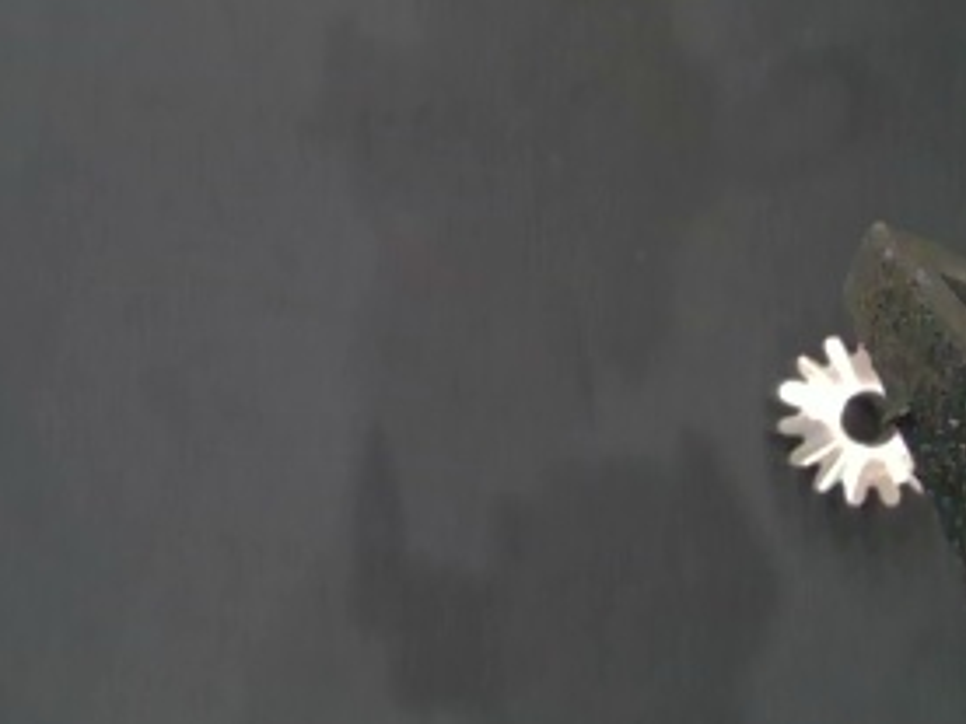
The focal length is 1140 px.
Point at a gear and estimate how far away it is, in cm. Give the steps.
Position in the image: (866, 466)
Opposite edges: (809, 358), (867, 496)
Size in the image = √((867 − 809)² + (496 − 358)²) = 150 px
True size ≈ 4.3 cm
Distance = focal length × true size / size in the image = 1140 × 4.3 / 150 = 32.7 cm
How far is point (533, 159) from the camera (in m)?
0.389
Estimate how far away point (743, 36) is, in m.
0.377
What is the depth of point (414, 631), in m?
0.378
